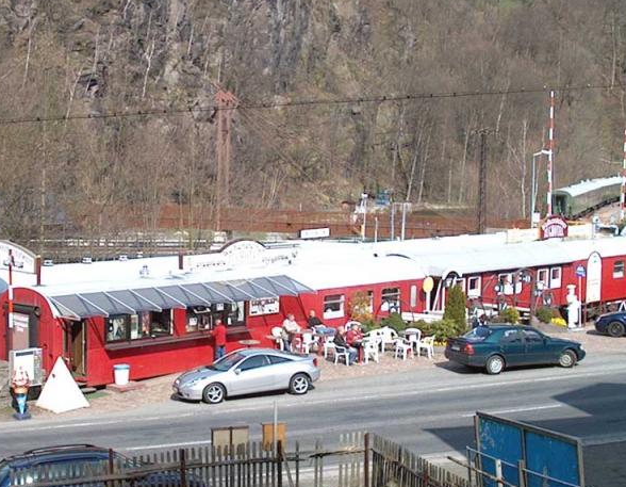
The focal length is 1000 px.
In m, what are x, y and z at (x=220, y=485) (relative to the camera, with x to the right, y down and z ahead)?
(-1.33, 3.47, 14.47)

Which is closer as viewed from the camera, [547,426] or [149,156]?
[547,426]

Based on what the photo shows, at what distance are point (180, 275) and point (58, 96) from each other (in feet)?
114

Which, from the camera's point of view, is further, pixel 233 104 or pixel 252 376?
pixel 233 104

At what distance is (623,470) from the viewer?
58.0 feet

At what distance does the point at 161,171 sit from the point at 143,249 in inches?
394

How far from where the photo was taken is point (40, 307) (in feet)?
84.6

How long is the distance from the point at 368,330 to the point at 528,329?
5.54m

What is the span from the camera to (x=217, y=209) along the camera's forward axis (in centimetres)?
5629

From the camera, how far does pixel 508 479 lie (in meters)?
13.3

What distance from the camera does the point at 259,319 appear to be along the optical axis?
30354mm

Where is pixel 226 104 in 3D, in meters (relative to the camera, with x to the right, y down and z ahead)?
(-6.53, -10.42, 75.16)

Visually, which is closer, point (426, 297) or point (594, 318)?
point (426, 297)

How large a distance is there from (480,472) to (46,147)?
40938 mm

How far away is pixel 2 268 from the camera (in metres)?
27.0

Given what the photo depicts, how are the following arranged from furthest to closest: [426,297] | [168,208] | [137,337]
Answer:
[168,208], [426,297], [137,337]

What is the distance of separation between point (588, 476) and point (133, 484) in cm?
793

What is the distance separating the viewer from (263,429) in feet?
53.5

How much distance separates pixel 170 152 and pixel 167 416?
45702 millimetres

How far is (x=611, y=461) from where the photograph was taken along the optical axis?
18.3 metres

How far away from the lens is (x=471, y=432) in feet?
68.5

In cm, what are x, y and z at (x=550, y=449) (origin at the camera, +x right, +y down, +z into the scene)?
(290, 251, 1243)

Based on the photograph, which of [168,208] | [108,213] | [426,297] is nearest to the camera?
[426,297]
